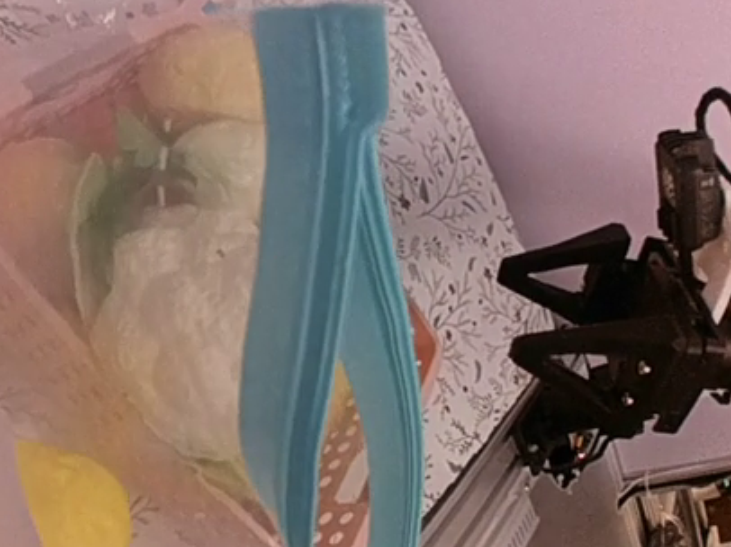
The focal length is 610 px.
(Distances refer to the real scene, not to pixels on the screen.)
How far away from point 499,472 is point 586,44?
57.1cm

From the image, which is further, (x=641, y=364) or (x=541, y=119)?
(x=541, y=119)

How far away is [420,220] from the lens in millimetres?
641

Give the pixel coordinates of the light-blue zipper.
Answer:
(314,295)

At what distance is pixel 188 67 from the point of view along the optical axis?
30.1cm

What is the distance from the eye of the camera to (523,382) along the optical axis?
714 millimetres

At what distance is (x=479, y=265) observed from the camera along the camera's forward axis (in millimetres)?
718

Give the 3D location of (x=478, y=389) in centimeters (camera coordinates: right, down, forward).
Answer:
(11.8, 12.0, 62.5)

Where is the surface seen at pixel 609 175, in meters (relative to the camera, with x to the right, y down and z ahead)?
(0.341, -0.138, 0.808)

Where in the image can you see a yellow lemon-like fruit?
(76, 522)

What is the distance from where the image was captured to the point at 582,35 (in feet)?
2.539

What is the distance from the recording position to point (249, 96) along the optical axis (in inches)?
12.11

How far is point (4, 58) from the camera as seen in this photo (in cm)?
32.2

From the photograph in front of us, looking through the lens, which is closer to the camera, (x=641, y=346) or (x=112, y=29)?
(x=641, y=346)

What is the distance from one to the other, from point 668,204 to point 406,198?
1.241 ft

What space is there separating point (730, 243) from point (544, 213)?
61.4 centimetres

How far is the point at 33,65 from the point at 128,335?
0.760 feet

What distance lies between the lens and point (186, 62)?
30.1cm

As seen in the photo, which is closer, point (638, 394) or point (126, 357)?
point (126, 357)
